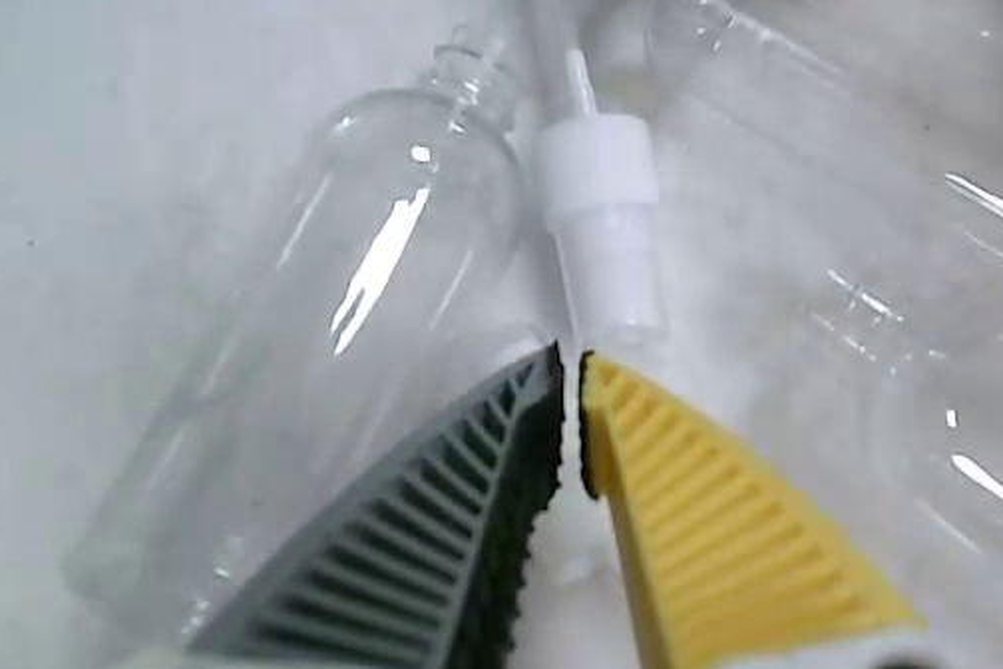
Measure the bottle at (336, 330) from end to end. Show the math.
Actual size: about 14.3 cm
Edge pixels: (159, 636), (497, 56)
Size in pixels = sqrt((497 - 159)^2 + (636 - 56)^2) = 671 px
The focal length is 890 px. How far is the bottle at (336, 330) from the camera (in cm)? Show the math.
Distance from the camera = focal length * actual size / size in pixels = 890 * 14.3 / 671 = 19.0 cm
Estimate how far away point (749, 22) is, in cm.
20.6
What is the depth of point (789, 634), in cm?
8.4
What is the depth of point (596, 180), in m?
0.171
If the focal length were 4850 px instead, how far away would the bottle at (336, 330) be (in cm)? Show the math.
Distance from the camera = focal length * actual size / size in pixels = 4850 * 14.3 / 671 = 103.4 cm
